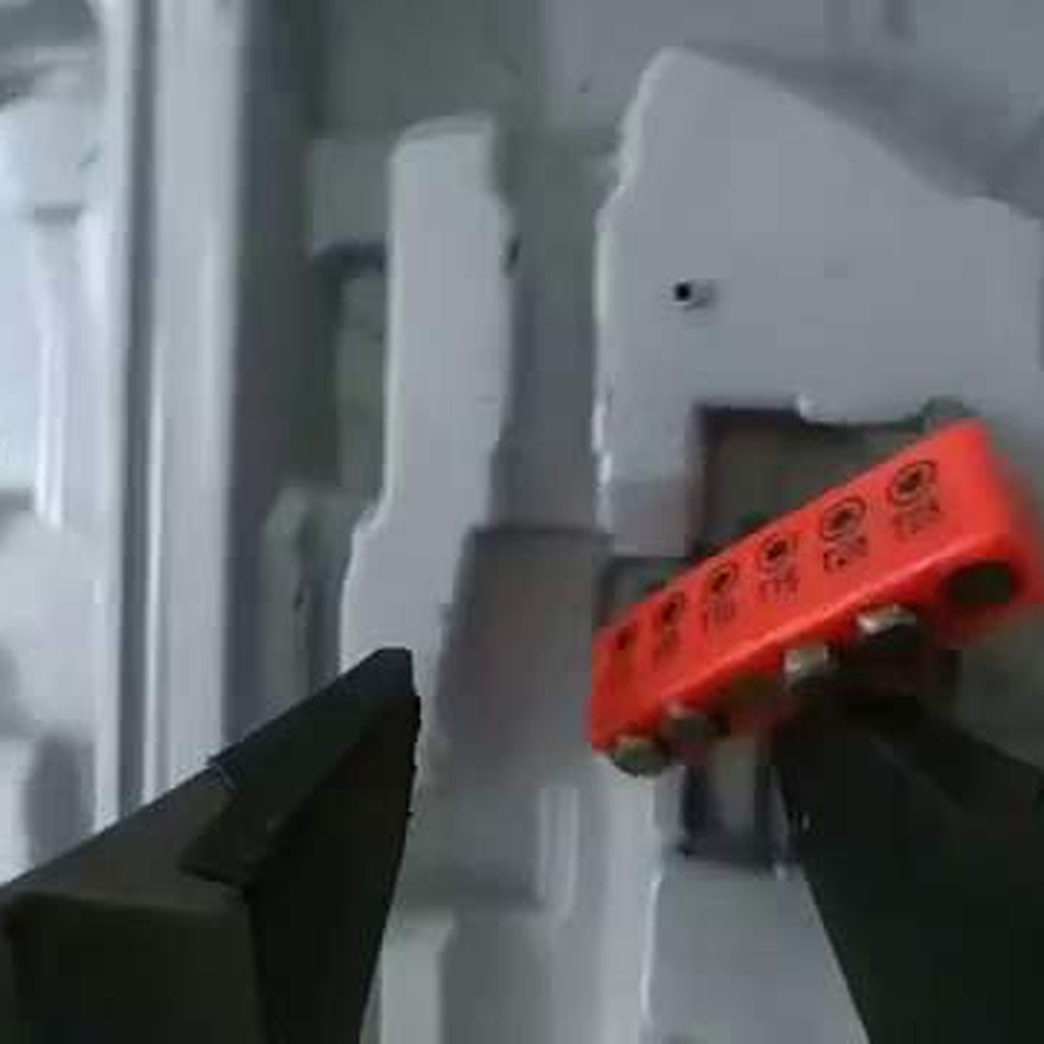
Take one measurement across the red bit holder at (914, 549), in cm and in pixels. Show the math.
Physical size ≈ 4.9 cm
Edges: (589, 712), (1022, 502)
Size in the image = √((1022 − 589)² + (712 − 502)²) = 481 px
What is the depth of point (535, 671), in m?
0.12
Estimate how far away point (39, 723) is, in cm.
14.6
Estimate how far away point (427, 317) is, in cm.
11.7
